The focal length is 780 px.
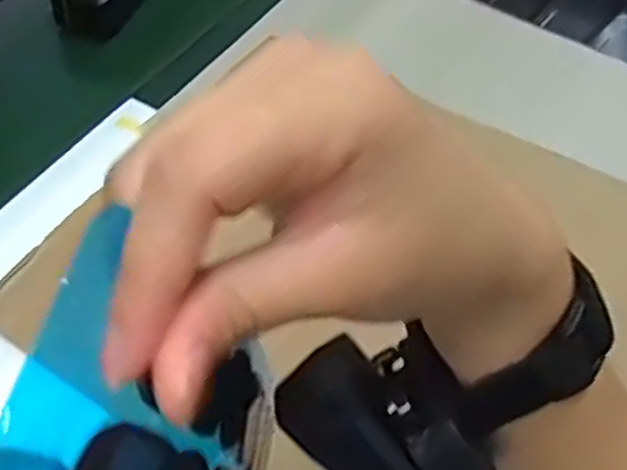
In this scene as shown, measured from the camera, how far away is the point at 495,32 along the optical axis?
62.7 cm

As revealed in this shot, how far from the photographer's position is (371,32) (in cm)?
67.4

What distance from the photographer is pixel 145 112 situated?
0.523 metres

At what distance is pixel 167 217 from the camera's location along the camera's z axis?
13.1 cm

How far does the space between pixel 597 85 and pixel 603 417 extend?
0.369 m

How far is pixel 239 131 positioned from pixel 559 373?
13.2 cm

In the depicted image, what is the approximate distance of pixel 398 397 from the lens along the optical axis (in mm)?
214

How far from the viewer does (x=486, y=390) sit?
224 millimetres

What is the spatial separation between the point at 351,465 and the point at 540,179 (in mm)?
345

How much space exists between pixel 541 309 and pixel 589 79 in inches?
17.67

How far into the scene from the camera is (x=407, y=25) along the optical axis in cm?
66.0

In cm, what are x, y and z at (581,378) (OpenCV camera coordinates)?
(7.3, 3.9, 22.8)

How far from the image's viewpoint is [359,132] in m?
0.142

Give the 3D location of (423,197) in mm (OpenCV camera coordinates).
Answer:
(22, -8, 161)

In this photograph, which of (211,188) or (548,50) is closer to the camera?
(211,188)

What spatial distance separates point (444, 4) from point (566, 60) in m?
0.103

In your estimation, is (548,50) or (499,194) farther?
(548,50)

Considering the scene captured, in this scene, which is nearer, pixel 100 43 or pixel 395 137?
pixel 395 137

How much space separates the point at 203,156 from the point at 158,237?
1.6 cm

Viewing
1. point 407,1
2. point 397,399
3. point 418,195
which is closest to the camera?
point 418,195

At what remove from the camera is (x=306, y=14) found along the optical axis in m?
0.675

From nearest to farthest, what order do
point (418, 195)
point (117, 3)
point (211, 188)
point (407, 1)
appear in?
point (211, 188), point (418, 195), point (117, 3), point (407, 1)

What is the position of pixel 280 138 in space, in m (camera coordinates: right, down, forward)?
(-0.006, -0.017, 0.135)
